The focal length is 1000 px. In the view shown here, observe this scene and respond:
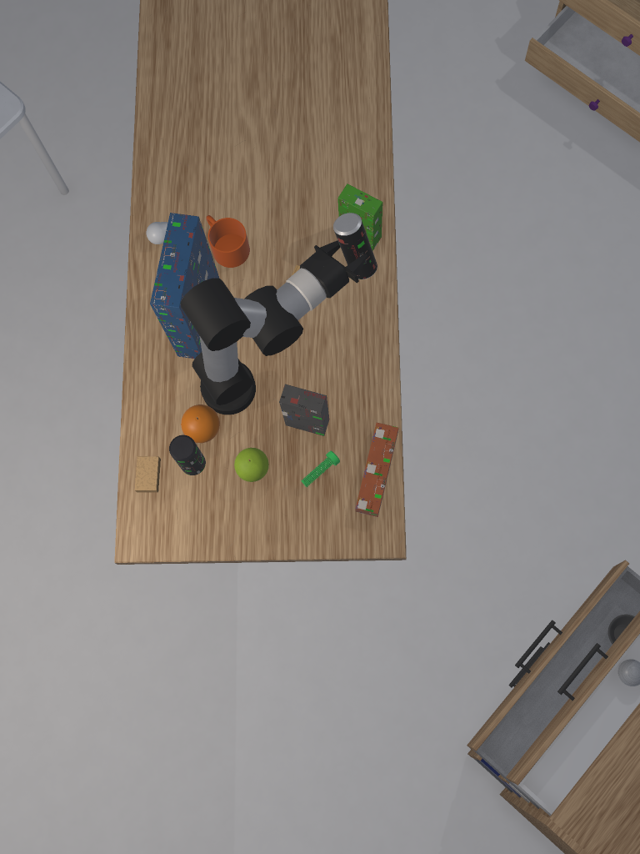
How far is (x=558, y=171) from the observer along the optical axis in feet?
10.24

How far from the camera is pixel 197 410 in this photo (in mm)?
2039

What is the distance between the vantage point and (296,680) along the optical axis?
2742mm

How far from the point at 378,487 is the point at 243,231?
24.79 inches

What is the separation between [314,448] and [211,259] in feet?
1.46

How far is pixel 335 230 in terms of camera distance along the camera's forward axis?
1.80 metres

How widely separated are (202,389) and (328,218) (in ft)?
1.58

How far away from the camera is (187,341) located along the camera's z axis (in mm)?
2040

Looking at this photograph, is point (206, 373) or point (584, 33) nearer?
point (206, 373)

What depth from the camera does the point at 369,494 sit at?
201.3cm

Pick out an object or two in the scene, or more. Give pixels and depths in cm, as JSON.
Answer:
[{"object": "bolt", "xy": [321, 468], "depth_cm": 204.6}, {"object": "bulb", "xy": [157, 232], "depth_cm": 217.7}]

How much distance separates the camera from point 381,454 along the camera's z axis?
203.4 cm

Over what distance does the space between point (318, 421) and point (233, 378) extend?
0.618 feet

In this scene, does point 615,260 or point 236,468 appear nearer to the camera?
point 236,468

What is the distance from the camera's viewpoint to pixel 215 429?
2.05 metres

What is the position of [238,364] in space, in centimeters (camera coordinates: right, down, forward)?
(-16.2, -12.4, 199.9)

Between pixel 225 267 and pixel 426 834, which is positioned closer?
pixel 225 267

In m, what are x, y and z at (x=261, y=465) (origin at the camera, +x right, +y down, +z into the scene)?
(-0.118, 0.078, 2.016)
